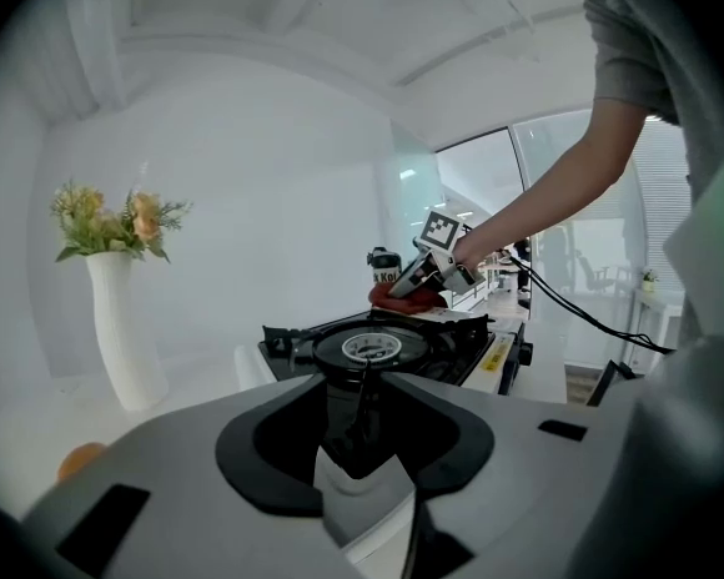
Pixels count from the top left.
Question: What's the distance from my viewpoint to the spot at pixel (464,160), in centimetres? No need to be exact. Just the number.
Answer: 206

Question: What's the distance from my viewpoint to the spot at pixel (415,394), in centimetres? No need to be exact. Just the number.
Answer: 7

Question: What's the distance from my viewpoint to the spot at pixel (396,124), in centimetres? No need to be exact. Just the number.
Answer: 141

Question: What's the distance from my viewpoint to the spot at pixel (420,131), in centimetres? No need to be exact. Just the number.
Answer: 180

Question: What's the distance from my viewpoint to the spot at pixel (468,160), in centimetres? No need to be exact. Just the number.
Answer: 206

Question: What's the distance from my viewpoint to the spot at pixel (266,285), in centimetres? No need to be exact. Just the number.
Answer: 87

